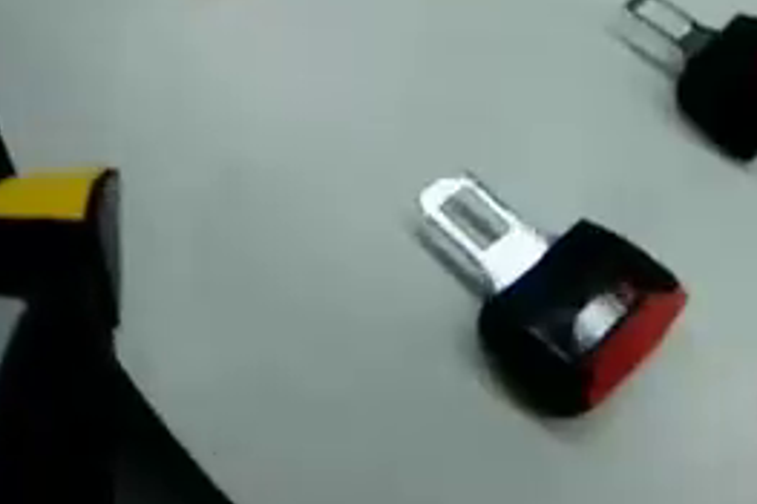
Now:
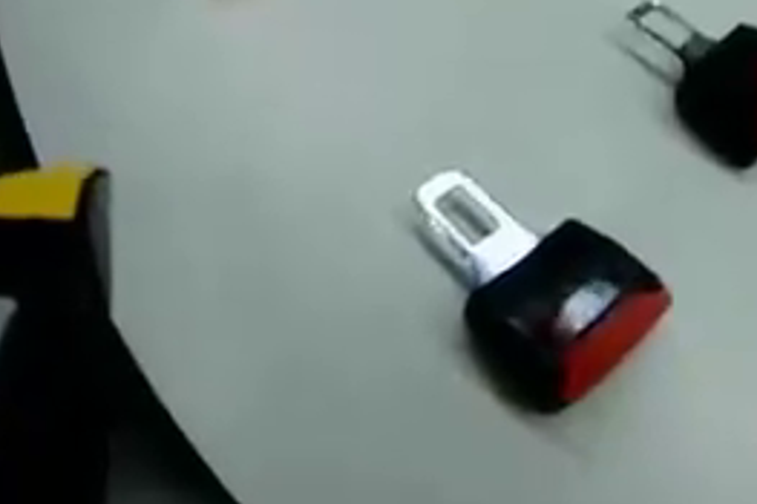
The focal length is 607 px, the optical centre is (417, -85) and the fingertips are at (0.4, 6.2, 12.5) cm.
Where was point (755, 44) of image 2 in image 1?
[754, 34]
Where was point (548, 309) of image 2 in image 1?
[567, 315]
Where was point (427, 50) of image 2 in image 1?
[419, 42]
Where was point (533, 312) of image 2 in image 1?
[551, 318]
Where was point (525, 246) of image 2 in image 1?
[536, 250]
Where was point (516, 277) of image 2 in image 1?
[531, 283]
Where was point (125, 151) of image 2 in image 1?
[111, 153]
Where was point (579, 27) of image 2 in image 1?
[573, 18]
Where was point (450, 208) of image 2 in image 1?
[455, 212]
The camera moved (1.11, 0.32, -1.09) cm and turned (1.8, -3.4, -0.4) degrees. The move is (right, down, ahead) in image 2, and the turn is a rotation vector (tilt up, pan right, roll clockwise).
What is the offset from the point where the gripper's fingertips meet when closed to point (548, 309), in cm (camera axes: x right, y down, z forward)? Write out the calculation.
Same point in image 1: (567, 315)
Lens distortion: too large to triangulate
Estimated depth ≈ 13.9 cm
Right of the camera ≈ 3.6 cm
Down from the camera ≈ 10.9 cm
Offset = (right, down, depth) - fingertips = (3.6, 10.9, 13.9) - (0.4, 6.2, 12.5) = (3.2, 4.7, 1.4) cm
Between the fingers? no
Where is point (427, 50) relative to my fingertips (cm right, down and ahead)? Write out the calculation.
Same point in image 1: (419, 42)
Lens distortion: small
With the camera's turn undone = (419, 42) rotated by (-1.8, 3.4, 0.4) degrees = (454, 62)
Shift in x = 454 - 427 = 27 px
Pixels from centre = 454 - 417 = 37 px
Depth = (focal length · move right - pixels from centre · move ahead) / shift = (607 · 1.11 - 37 · (-1.09)) / 27 = (673.77 - (-40.33)) / 27 = 714.1 / 27 = 26.4 cm
Right of the camera = (x - centre x) · depth / focal length = (427 - 417) · 26.4 / 607 = 0.4 cm
Down from the camera = (y - centre y) · depth / focal length = (50 - (-85)) · 26.4 / 607 = 5.9 cm
Offset = (right, down, depth) - fingertips = (0.4, 5.9, 26.4) - (0.4, 6.2, 12.5) = (0.0, -0.3, 13.9) cm
Between the fingers? no
